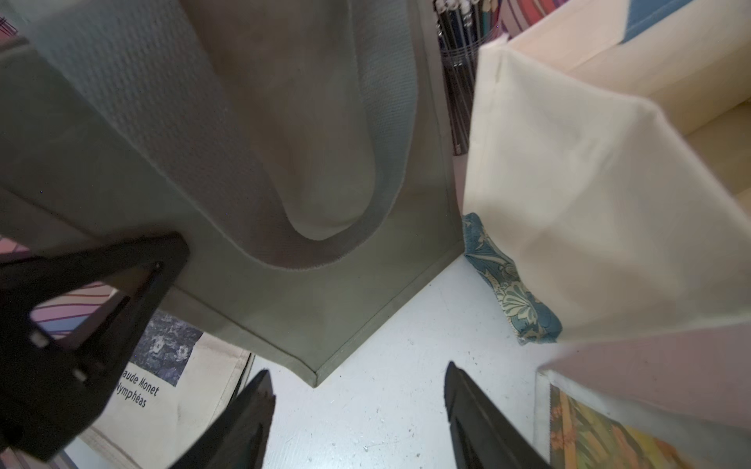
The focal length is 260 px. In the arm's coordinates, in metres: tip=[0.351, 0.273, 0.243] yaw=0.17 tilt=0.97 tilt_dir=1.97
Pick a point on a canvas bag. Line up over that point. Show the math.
Canvas bag: at (608, 231)
Going straight down, the gripper lands at: (429, 381)
Offset right in the picture ≈ 0.107 m
Offset up in the picture ≈ 0.060 m
Picture right, in the arm's axes = (cos(yaw), sin(yaw)) = (cos(0.17), sin(0.17)) = (0.986, 0.169)
Picture up, in the arm's axes = (-sin(yaw), cos(yaw)) = (-0.169, 0.986)
Move = offset right × picture right + offset up × picture up = 0.107 × (0.986, 0.169) + 0.060 × (-0.169, 0.986) = (0.095, 0.077) m
Goal = tip + move = (0.351, 0.273) + (0.095, 0.077) = (0.446, 0.350) m
Length of the move = √(0.095² + 0.077²) = 0.122 m
Lined up already (within 0.02 m)? 0.122 ≥ 0.02, so no
